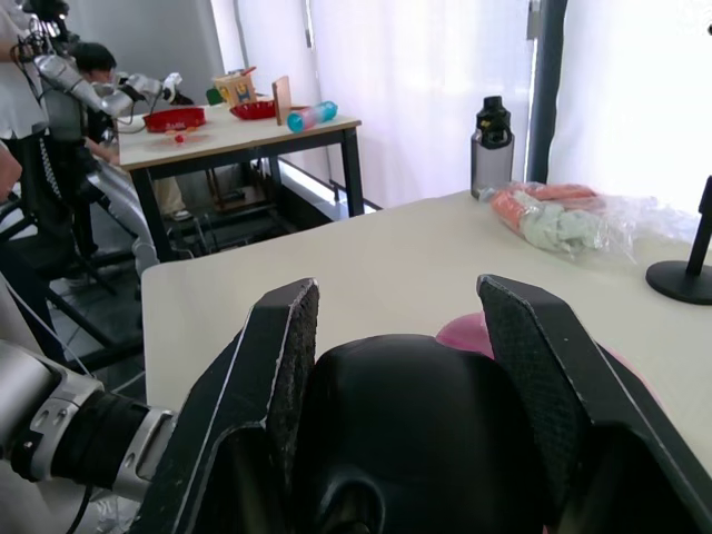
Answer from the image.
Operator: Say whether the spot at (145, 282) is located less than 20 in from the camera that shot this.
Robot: no
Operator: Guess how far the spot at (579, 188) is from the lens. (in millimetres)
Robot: The spot at (579, 188) sits about 778 mm away.
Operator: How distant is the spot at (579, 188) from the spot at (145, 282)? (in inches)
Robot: I get 31.6 in.
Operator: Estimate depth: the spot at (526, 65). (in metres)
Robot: Maybe 1.050 m.
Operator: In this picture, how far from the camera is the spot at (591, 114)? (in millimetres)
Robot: Roughly 942 mm from the viewpoint.
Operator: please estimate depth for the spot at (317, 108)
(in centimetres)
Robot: 167.4 cm from the camera.
